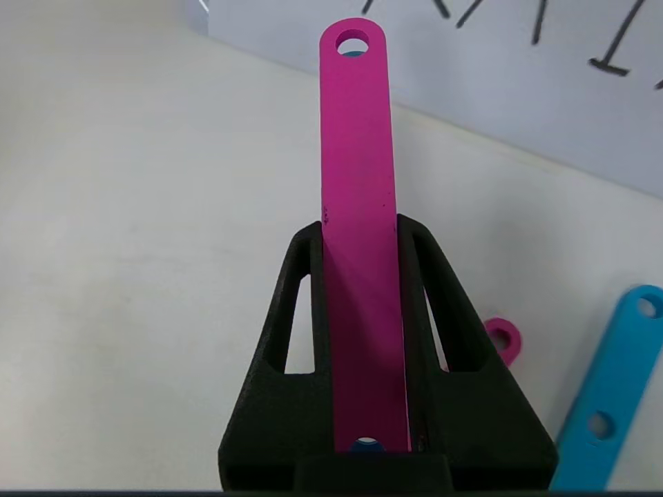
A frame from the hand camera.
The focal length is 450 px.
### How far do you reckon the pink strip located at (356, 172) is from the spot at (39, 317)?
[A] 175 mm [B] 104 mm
[A] 175 mm

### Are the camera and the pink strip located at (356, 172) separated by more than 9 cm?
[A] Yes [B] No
[A] Yes

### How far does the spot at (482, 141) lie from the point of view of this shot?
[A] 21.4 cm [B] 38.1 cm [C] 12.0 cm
[A] 21.4 cm

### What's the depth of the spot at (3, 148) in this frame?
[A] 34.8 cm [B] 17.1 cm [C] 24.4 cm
[C] 24.4 cm

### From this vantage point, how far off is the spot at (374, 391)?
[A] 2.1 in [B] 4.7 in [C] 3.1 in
[B] 4.7 in

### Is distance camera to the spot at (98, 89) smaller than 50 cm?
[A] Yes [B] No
[A] Yes

